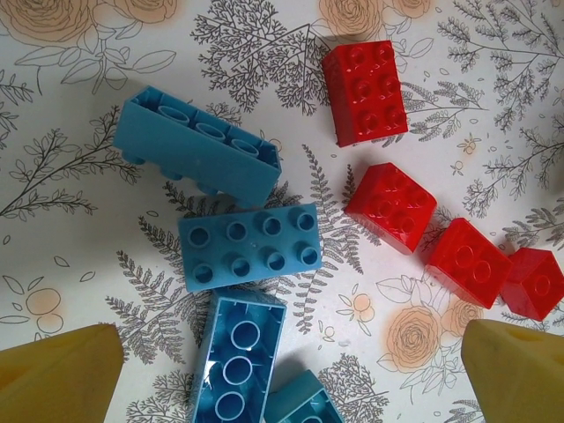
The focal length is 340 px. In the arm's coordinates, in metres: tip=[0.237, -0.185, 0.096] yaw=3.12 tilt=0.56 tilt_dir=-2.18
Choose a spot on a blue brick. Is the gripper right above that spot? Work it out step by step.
Blue brick: at (251, 251)
Going straight down, the gripper lands at: (244, 291)
Error right in the picture ≈ 0.004 m
Error up in the picture ≈ 0.017 m
Picture right, in the arm's axes = (cos(yaw), sin(yaw)) = (cos(3.12), sin(3.12)) = (-1.000, 0.022)
Picture up, in the arm's axes = (-sin(yaw), cos(yaw)) = (-0.022, -1.000)
Move = error right × picture right + error up × picture up = 0.004 × (-1.000, 0.022) + 0.017 × (-0.022, -1.000) = (-0.004, -0.017) m
New position = tip + move = (0.237, -0.185) + (-0.004, -0.017) = (0.233, -0.202) m
Distance to move = √((-0.004)² + (-0.017)²) = 0.017 m
Lined up (within 0.02 m)? 0.017 < 0.02, so yes
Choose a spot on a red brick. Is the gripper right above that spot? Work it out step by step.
Red brick: at (363, 91)
Going straight down, the gripper lands at: (244, 291)
Error right in the picture ≈ 0.060 m
Error up in the picture ≈ 0.094 m
Picture right, in the arm's axes = (cos(yaw), sin(yaw)) = (cos(3.12), sin(3.12)) = (-1.000, 0.022)
Picture up, in the arm's axes = (-sin(yaw), cos(yaw)) = (-0.022, -1.000)
Move = error right × picture right + error up × picture up = 0.060 × (-1.000, 0.022) + 0.094 × (-0.022, -1.000) = (-0.062, -0.093) m
New position = tip + move = (0.237, -0.185) + (-0.062, -0.093) = (0.175, -0.278) m
Distance to move = √((-0.062)² + (-0.093)²) = 0.112 m
Lined up (within 0.02 m)? 0.112 ≥ 0.02, so no
